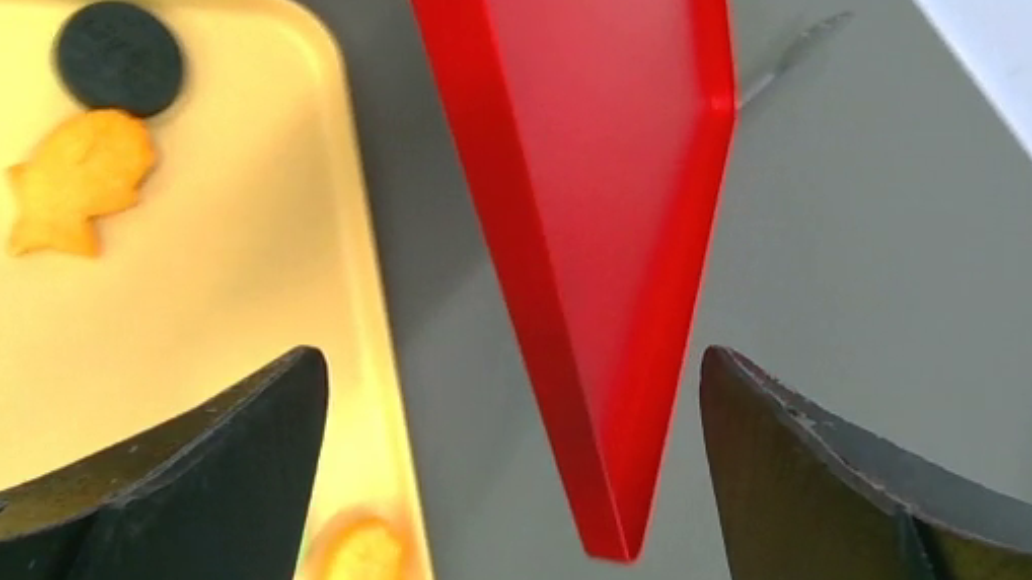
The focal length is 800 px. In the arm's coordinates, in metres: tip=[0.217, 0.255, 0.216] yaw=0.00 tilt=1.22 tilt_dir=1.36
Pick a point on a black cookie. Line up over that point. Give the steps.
Black cookie: at (120, 57)
Where the gripper would land: (267, 429)
Error right in the picture ≈ -0.072 m
Error up in the picture ≈ 0.136 m
Picture right, in the arm's axes = (cos(yaw), sin(yaw)) = (cos(0.00), sin(0.00)) = (1.000, 0.000)
Picture up, in the arm's axes = (-sin(yaw), cos(yaw)) = (0.000, 1.000)
Move = error right × picture right + error up × picture up = -0.072 × (1.000, 0.000) + 0.136 × (0.000, 1.000) = (-0.072, 0.136) m
Target = tip + move = (0.217, 0.255) + (-0.072, 0.136) = (0.145, 0.391) m
Length of the move = √((-0.072)² + 0.136²) = 0.154 m
Lined up already (within 0.02 m)? 0.154 ≥ 0.02, so no
